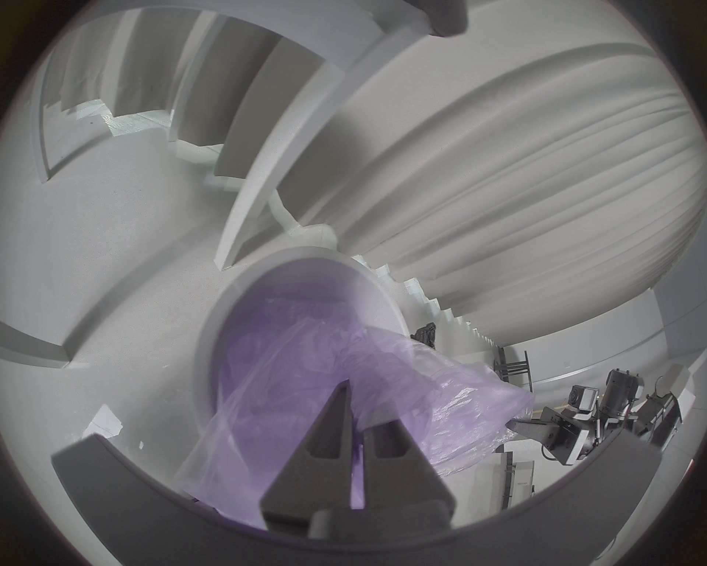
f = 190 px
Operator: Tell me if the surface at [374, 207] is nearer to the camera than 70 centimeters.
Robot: Yes.
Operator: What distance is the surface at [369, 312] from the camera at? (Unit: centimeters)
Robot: Roughly 22.7 centimeters.
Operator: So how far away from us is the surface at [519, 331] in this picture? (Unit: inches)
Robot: Roughly 52.2 inches.
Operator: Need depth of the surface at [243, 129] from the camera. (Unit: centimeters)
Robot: It's about 27.9 centimeters away.
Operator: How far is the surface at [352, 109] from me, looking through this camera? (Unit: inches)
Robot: The camera is 10.5 inches from the surface at [352, 109].
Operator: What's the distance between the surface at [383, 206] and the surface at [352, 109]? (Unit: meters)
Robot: My estimate is 0.215 meters.
